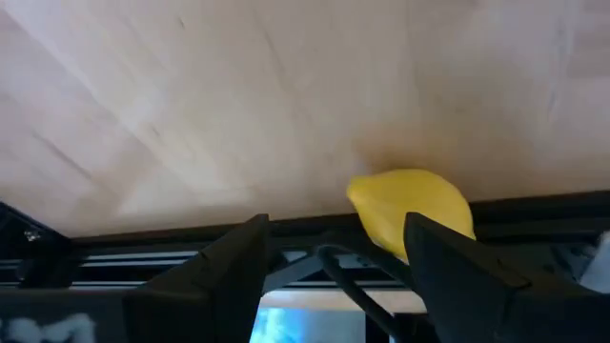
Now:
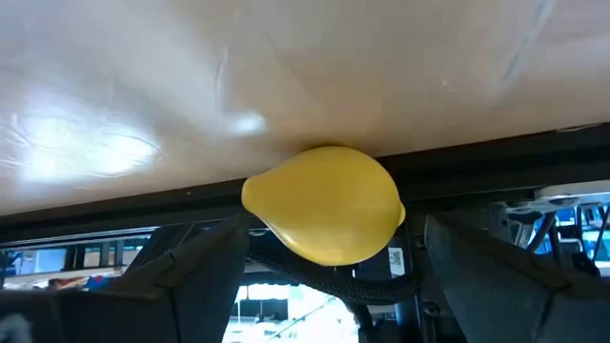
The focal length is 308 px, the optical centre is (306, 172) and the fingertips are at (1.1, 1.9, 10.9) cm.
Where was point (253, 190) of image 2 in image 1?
[357, 186]
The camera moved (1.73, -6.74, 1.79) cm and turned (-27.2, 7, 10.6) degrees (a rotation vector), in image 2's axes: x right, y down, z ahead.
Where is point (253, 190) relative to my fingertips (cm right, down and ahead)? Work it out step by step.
Same point in image 1: (357, 186)
Lens distortion: small
Without the rotation = (357, 186) rotated by (27.2, -7, -10.6) degrees = (309, 25)
Parallax in y = 25 - 190 = -165 px
Pixels from centre = 25 - 172 = -147 px
Depth = (focal length * move down - pixels from centre * move ahead) / parallax = (308 * (-6.74) - (-147) * 1.79) / (-165) = (-2075.92 - (-263.13)) / (-165) = -1812.79 / (-165) = 11.0 cm
Right of the camera = (x - centre x) * depth / focal length = (253 - 306) * 11.0 / 308 = -1.9 cm
Down from the camera = (y - centre y) * depth / focal length = (190 - 172) * 11.0 / 308 = 0.6 cm
From the fingertips = (right, down, depth) - fingertips = (-1.9, 0.6, 11.0) - (1.1, 1.9, 10.9) = (-3.0, -1.3, 0.1) cm
Between the fingers? maybe
